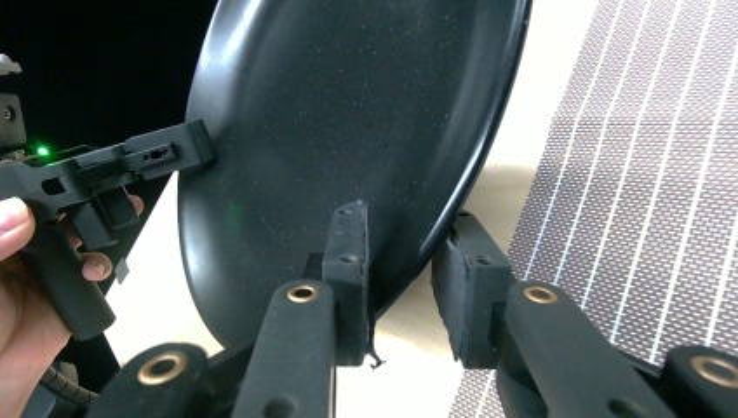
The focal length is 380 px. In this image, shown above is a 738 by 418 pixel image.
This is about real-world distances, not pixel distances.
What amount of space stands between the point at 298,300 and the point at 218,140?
0.19 metres

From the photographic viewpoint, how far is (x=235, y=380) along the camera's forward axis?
0.06 metres

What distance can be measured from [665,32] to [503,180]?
0.10m

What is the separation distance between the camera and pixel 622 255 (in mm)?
151

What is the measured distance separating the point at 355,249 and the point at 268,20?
193 millimetres

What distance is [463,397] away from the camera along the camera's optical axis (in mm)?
167

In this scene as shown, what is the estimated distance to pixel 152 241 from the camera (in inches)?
18.43

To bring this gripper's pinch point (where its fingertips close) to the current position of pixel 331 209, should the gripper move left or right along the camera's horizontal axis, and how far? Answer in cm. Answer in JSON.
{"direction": "left", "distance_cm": 2.4}

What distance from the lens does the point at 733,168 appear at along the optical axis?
141 millimetres

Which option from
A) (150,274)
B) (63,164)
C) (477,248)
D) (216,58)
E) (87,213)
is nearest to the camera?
(477,248)

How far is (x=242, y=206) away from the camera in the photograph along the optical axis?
0.20 meters

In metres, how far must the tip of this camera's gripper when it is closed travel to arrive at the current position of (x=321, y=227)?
0.06

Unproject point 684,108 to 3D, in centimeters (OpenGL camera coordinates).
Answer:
(13.4, 4.2, -15.8)

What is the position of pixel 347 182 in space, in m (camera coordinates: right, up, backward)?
(-0.009, 0.011, -0.153)

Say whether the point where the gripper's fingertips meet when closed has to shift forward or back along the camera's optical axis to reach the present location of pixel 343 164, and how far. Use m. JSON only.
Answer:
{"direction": "forward", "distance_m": 0.048}

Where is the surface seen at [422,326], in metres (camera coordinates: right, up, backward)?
(0.028, -0.061, -0.194)

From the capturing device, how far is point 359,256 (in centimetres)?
7.6

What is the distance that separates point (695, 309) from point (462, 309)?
0.11 metres

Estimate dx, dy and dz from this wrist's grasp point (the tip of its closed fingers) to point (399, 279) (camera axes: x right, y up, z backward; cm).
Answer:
(-0.2, -1.0, 2.6)

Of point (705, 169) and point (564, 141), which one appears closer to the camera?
point (705, 169)

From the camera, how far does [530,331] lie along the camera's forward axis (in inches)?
2.39

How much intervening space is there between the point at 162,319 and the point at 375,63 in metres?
0.34

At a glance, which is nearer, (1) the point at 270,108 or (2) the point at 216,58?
(1) the point at 270,108

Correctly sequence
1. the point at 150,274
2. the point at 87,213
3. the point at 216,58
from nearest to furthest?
the point at 87,213, the point at 216,58, the point at 150,274

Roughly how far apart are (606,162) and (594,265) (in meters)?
0.05

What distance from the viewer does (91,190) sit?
19.3 centimetres

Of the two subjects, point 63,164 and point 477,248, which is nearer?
point 477,248
